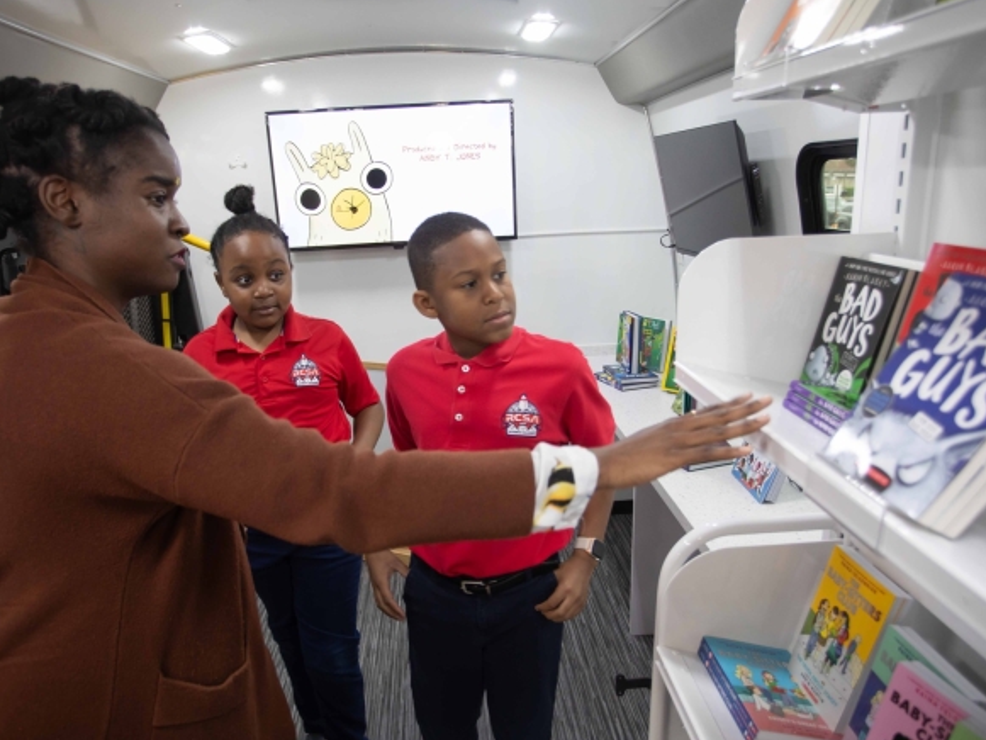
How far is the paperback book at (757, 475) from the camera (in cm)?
186.8
